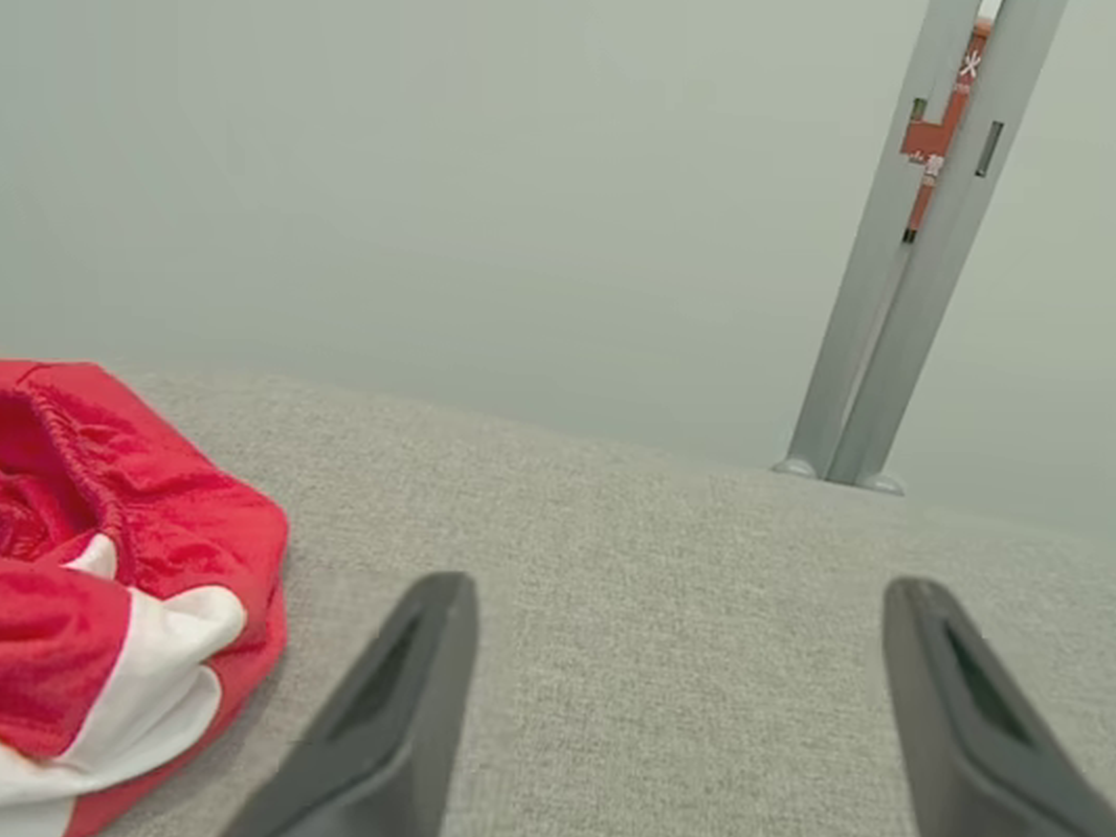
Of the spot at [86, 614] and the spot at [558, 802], the spot at [558, 802] is lower.
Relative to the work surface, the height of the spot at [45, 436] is 43 mm.
